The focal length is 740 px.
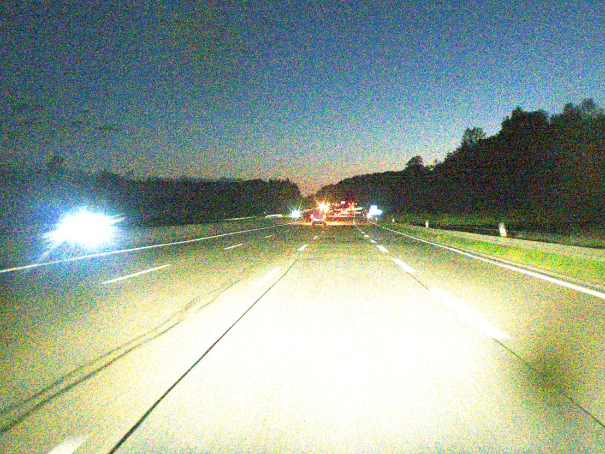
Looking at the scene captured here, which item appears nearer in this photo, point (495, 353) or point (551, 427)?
point (551, 427)

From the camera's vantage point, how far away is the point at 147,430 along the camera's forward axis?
5.53 metres

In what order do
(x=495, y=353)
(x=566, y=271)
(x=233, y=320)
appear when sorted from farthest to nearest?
(x=566, y=271) → (x=233, y=320) → (x=495, y=353)

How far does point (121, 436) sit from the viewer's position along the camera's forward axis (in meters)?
5.38

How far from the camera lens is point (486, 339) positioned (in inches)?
376

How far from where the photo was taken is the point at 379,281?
1835cm

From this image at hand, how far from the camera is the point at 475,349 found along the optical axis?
879 cm

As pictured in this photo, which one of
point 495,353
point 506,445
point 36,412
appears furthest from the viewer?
point 495,353

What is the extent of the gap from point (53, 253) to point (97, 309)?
1687 centimetres

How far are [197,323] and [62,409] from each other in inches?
193

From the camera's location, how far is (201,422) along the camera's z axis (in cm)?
573

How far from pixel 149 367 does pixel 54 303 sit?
6.33m

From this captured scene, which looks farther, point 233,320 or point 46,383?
point 233,320

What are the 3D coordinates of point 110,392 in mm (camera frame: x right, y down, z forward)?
(-1684, 1387, 6706)

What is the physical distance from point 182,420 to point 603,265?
15.7 meters

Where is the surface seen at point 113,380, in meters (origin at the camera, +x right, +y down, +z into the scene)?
(-1.82, 1.41, 7.35)

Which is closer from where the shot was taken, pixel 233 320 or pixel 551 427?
pixel 551 427

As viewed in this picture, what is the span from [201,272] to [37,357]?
12469 millimetres

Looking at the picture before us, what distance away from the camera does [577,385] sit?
273 inches

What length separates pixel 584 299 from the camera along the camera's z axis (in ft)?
47.8

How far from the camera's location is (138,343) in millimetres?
9337

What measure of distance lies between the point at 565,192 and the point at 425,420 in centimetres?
7590

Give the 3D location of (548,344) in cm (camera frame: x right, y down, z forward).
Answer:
(311, 143, 927)
